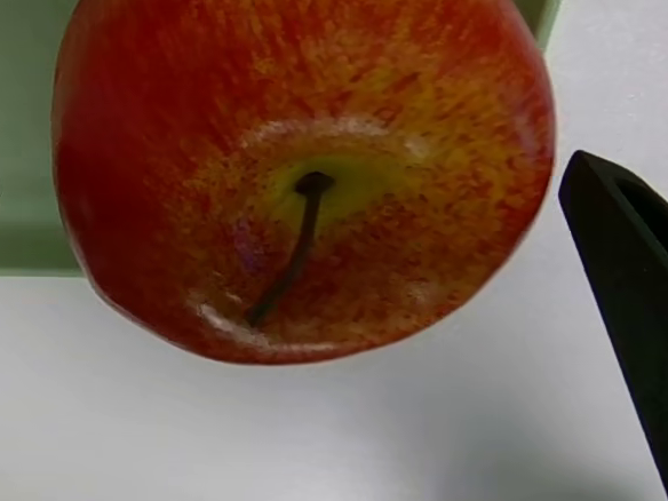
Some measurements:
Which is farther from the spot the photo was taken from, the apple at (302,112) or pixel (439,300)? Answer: Pixel (439,300)
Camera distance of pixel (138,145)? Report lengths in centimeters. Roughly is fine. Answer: About 10 centimeters
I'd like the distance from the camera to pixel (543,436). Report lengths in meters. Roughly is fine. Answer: About 0.26 meters
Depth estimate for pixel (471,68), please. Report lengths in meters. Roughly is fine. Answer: About 0.10 meters
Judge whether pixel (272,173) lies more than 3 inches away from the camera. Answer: Yes
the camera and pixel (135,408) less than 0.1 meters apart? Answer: No
